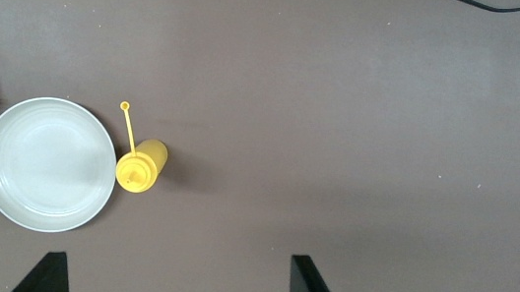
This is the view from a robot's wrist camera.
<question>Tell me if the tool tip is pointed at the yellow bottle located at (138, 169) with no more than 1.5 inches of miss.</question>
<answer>no</answer>
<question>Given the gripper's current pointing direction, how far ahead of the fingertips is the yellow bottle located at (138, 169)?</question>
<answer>10.5 inches</answer>
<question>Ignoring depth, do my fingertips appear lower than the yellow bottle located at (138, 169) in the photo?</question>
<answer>yes</answer>
